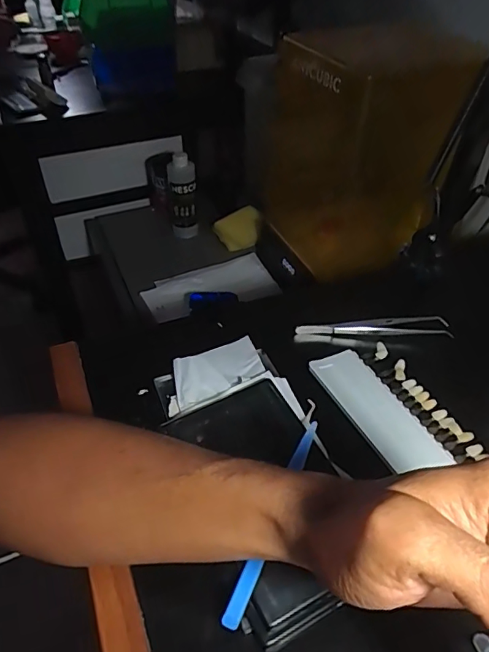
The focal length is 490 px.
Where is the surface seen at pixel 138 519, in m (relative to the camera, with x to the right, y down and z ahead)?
(-0.055, 0.100, 0.251)

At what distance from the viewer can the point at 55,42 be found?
1224mm

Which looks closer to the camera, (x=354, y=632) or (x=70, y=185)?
(x=354, y=632)

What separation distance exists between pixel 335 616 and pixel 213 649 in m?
0.07

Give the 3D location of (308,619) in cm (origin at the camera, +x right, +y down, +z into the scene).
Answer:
(3.7, 16.7, 27.8)

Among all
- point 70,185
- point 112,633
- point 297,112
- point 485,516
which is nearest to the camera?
point 485,516

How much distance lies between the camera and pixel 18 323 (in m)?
1.71

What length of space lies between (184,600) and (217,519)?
0.09 m

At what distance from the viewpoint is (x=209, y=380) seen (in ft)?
1.33

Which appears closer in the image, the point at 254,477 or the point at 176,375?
the point at 254,477

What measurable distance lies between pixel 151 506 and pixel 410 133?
892 millimetres

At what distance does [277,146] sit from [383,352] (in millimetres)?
688

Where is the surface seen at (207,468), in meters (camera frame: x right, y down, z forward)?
(-0.019, 0.072, 0.245)

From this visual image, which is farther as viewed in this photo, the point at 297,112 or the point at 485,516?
the point at 297,112

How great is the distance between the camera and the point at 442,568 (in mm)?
154

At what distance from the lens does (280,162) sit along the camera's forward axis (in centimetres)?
103.4

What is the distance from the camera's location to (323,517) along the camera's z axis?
0.21 m

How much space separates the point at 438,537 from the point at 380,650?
0.16 metres

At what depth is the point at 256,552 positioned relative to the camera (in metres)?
0.23

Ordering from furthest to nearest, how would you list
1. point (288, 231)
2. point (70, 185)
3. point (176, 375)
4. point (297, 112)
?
1. point (70, 185)
2. point (297, 112)
3. point (288, 231)
4. point (176, 375)

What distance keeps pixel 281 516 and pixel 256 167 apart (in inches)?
36.48

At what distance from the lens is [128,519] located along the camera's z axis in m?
0.25

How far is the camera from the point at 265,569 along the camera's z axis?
0.28 meters
